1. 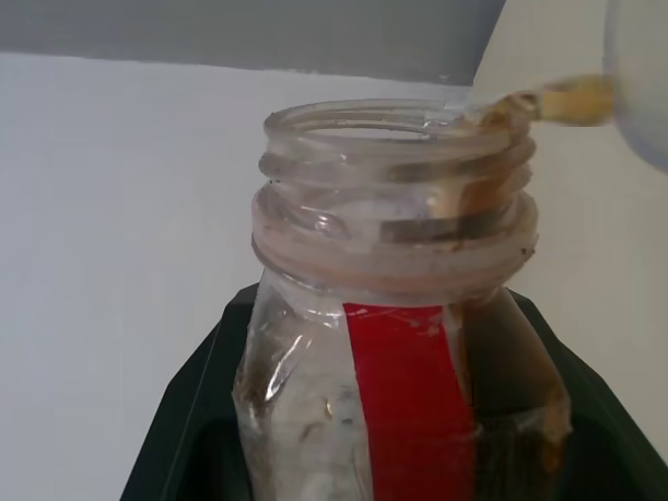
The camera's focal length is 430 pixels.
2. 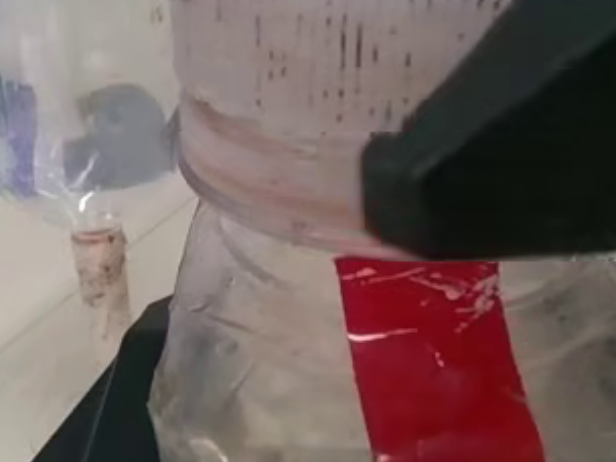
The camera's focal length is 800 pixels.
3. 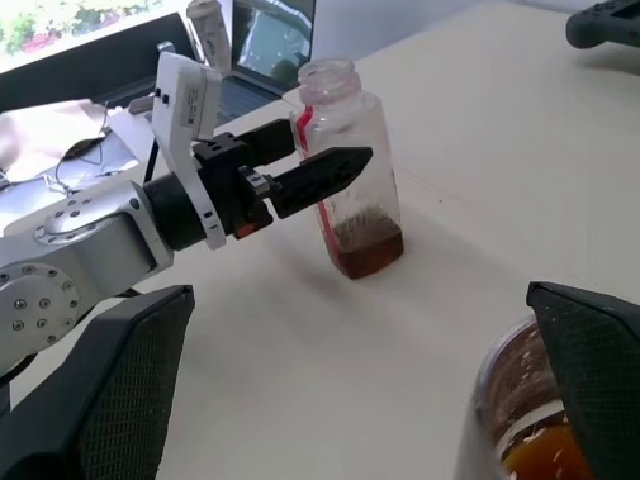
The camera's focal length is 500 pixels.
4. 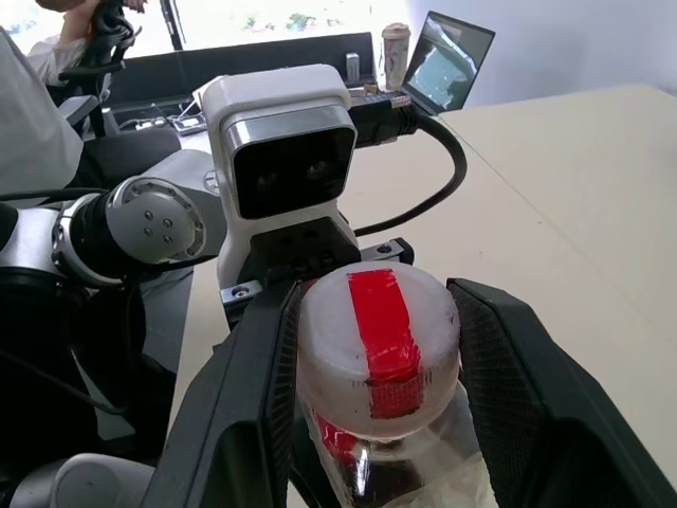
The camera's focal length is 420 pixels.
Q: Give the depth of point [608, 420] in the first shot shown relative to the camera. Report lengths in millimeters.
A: About 66 millimeters
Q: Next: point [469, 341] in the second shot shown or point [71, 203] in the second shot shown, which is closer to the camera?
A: Point [469, 341] in the second shot shown
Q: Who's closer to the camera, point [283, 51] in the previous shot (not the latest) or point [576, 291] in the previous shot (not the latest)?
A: Point [576, 291] in the previous shot (not the latest)
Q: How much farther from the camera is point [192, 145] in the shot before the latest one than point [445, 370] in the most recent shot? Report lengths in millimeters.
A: 219 millimeters
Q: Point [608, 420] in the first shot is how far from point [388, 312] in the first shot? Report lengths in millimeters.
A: About 38 millimeters
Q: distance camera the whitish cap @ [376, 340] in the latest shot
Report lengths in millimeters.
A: About 86 millimeters
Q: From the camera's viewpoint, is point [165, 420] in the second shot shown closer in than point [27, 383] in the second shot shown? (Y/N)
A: Y
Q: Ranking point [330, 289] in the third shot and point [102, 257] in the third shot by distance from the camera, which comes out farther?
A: Point [330, 289] in the third shot
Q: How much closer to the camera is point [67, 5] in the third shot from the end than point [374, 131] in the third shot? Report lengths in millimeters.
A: 109 millimeters
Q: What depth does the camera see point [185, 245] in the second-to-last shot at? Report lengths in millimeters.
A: About 321 millimeters
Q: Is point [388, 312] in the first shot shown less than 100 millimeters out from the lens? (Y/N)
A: Y
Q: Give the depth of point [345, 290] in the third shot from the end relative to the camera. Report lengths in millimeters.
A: About 61 millimeters
